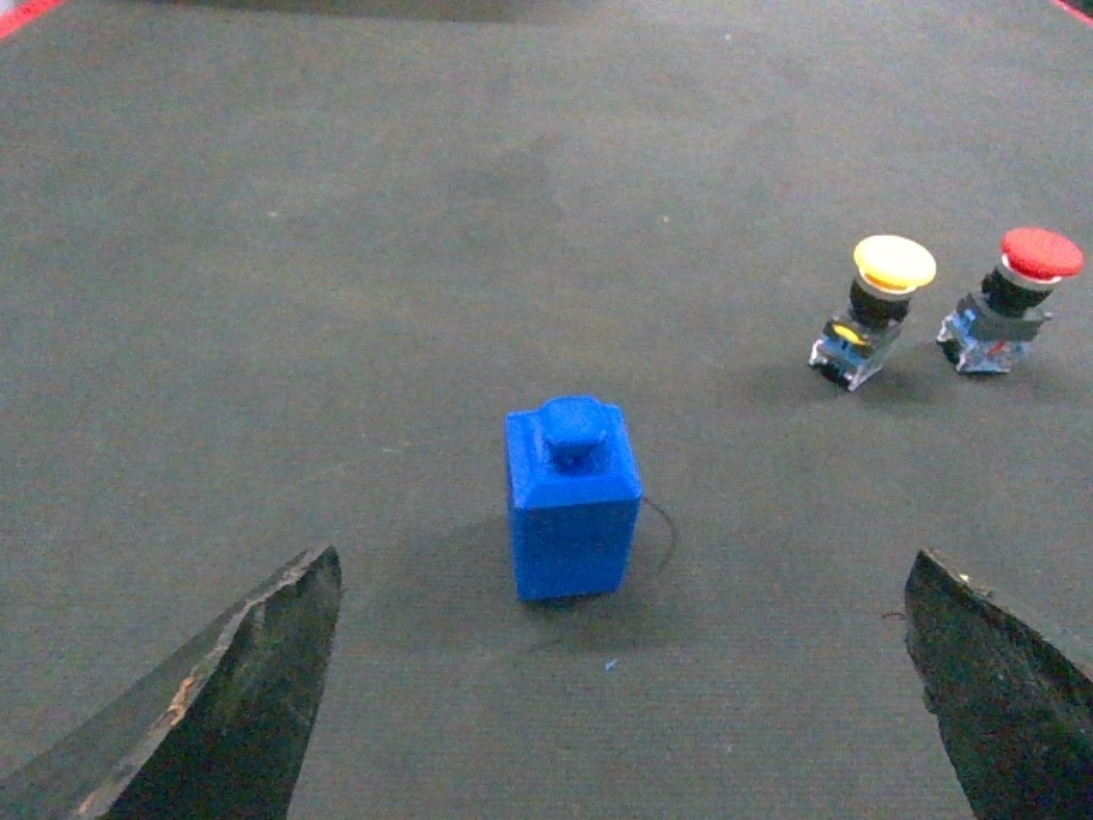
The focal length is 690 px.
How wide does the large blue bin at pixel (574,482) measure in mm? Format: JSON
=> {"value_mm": 46}
